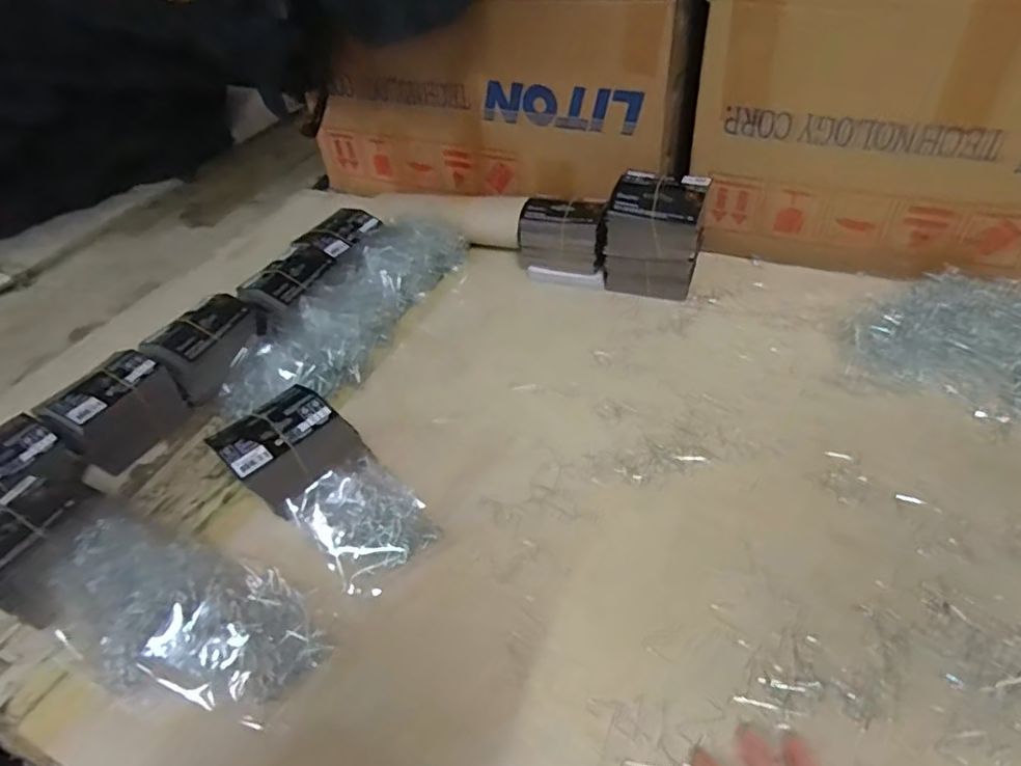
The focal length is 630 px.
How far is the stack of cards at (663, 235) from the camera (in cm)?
74.8
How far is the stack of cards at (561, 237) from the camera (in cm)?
81.1
